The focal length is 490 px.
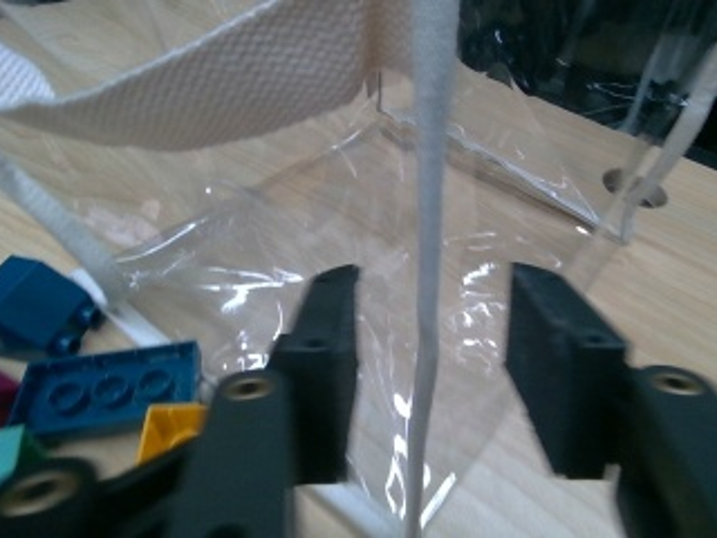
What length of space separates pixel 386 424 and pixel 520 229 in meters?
0.16

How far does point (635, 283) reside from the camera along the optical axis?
277 mm

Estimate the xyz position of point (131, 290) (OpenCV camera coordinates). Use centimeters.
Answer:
(-11.1, 1.0, 24.6)

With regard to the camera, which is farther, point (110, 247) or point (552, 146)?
point (552, 146)

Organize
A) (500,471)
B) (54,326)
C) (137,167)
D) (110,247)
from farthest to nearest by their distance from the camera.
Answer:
1. (137,167)
2. (110,247)
3. (54,326)
4. (500,471)

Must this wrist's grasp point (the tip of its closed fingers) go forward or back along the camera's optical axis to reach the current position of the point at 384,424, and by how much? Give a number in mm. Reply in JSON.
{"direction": "forward", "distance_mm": 90}

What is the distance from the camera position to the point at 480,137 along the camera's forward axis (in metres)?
0.38

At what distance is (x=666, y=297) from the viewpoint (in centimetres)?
27.1

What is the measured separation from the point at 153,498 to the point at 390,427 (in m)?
0.15

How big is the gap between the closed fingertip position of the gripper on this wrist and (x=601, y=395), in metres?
0.04

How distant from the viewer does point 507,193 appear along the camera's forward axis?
1.085 ft

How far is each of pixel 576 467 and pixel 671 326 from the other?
22.4 cm

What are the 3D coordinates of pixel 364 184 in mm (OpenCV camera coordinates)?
(4, -55, 322)

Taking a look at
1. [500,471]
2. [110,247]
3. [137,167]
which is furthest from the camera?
[137,167]

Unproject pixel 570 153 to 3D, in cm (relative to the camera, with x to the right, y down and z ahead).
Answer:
(16.3, -8.9, 36.4)

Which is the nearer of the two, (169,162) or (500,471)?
(500,471)

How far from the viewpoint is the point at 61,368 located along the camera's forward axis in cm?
19.9

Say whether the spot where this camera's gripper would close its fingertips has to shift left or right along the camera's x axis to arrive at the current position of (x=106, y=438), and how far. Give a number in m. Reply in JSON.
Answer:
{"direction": "left", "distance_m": 0.114}

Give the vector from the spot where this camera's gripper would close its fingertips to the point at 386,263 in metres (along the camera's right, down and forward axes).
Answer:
(-0.001, -0.010, 0.159)

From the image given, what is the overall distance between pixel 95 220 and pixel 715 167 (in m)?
2.05

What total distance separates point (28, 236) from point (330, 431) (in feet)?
0.85

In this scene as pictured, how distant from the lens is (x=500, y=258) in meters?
0.28

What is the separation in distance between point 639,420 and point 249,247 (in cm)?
23.1

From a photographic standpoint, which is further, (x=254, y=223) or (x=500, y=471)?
(x=254, y=223)

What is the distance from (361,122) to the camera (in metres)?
0.38

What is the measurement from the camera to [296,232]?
0.28m

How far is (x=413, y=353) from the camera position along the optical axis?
0.23 meters
